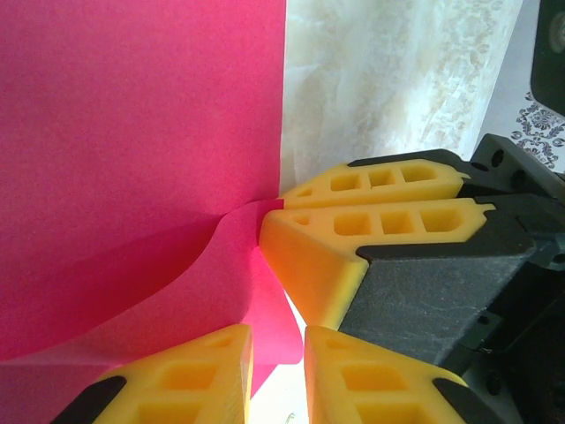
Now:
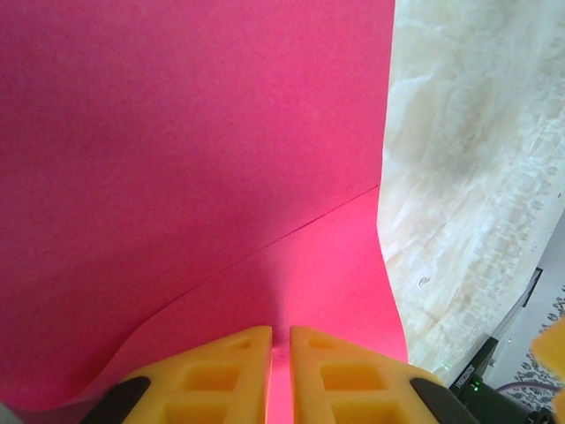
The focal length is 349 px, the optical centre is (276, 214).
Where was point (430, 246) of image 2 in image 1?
hidden
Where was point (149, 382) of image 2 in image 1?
on the gripper
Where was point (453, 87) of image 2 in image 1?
[340, 77]
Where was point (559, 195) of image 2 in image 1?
hidden
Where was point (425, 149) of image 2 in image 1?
[320, 132]
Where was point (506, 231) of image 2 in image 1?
hidden
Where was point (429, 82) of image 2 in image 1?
[316, 71]
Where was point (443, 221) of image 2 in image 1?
hidden
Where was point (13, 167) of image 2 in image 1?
out of view
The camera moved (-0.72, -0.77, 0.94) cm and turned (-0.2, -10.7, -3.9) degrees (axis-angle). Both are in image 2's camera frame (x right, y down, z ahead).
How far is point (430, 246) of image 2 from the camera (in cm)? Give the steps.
Match in image 1: hidden, so can't triangulate
Depth: about 15.6 cm
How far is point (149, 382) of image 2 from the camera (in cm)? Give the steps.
Match in image 1: it moves with the camera, so can't triangulate
Depth: about 6.3 cm
